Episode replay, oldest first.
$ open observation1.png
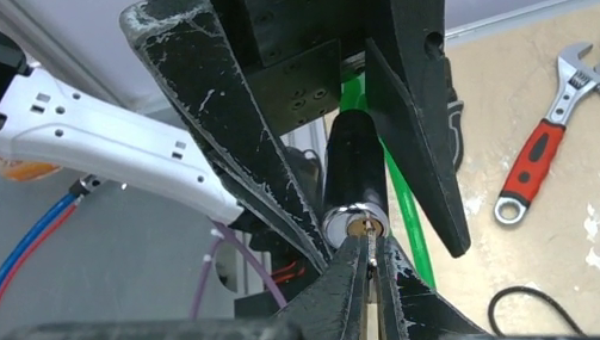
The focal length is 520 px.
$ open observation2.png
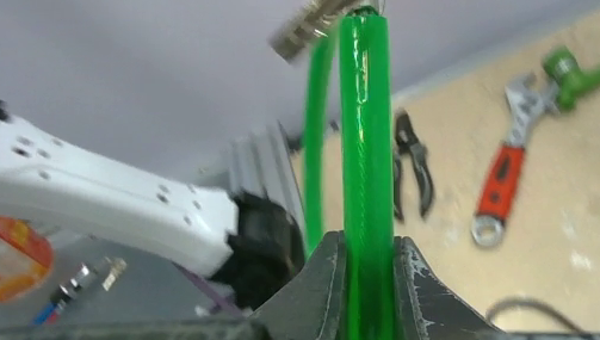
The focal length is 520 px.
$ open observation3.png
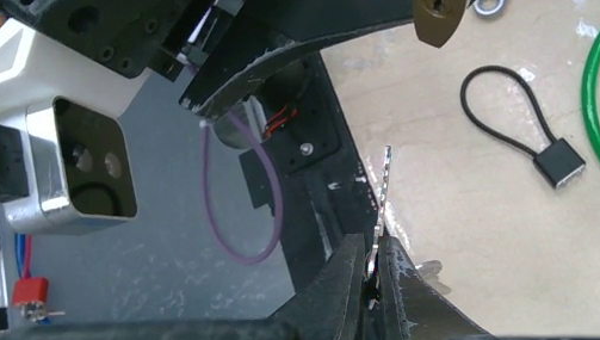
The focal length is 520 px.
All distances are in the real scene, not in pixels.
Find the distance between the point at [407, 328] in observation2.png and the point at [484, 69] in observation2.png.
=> 67.3 cm
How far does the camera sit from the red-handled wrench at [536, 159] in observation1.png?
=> 52.6 cm
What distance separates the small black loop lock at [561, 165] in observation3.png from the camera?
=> 41.3 cm
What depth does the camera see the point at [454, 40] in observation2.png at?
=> 74.1 cm
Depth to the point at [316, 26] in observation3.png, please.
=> 19.7 cm
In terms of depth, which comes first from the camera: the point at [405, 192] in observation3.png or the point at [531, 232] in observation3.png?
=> The point at [531, 232] in observation3.png
